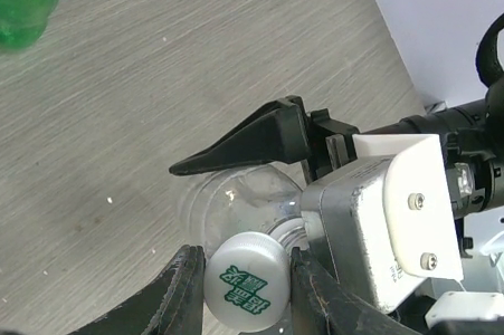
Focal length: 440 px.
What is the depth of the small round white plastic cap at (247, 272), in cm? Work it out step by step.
Real span ~ 3.0 cm
Edges: (247, 232), (247, 332)
Span in the image = 332 - 232 = 100 px
Distance = focal length * real span / span in the image = 440 * 3.0 / 100 = 13.2 cm
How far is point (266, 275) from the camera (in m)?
0.111
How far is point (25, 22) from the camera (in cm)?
30.2
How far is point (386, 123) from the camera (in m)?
0.650
